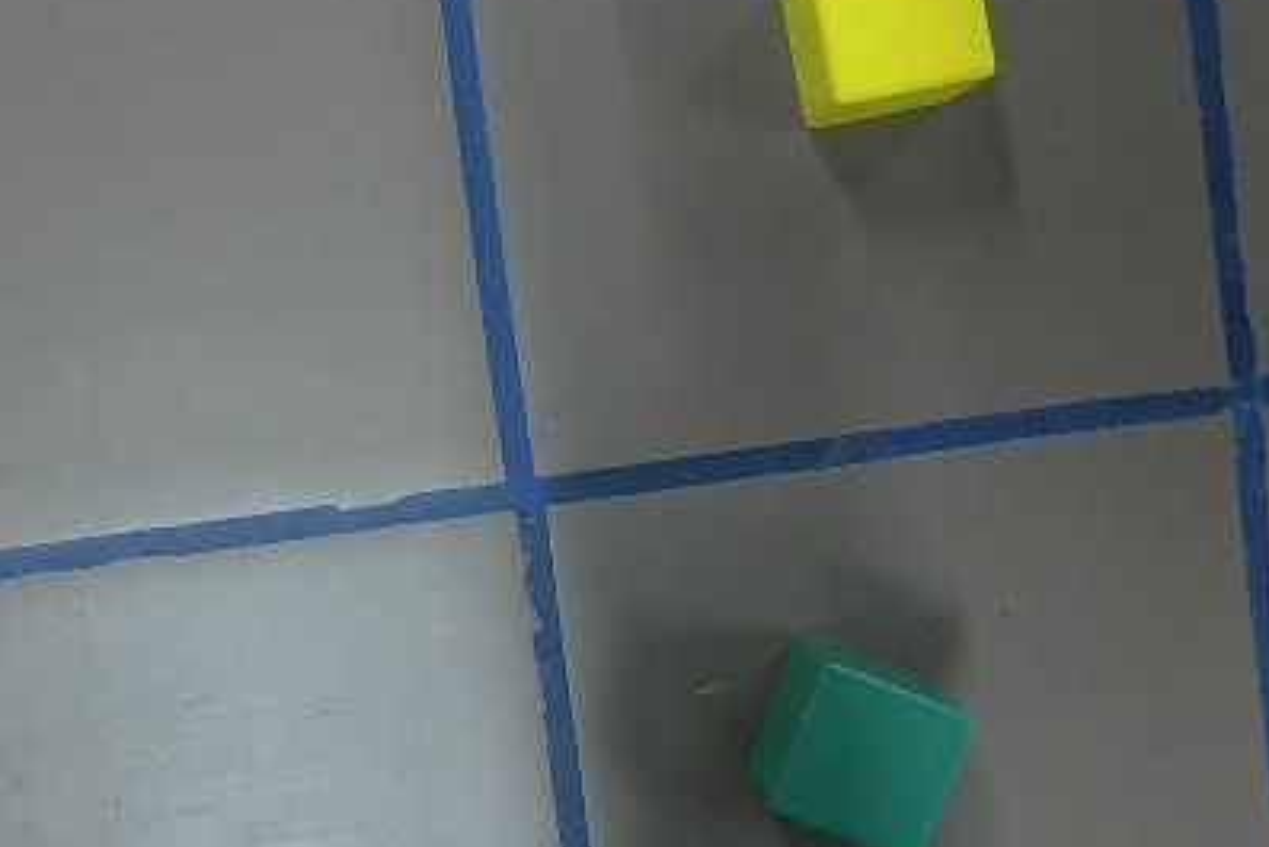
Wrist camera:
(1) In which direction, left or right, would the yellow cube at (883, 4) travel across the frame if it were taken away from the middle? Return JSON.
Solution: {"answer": "right"}
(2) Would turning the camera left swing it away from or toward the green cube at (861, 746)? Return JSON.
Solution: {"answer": "away from"}
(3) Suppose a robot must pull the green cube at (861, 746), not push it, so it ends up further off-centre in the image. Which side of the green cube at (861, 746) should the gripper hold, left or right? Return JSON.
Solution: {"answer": "right"}
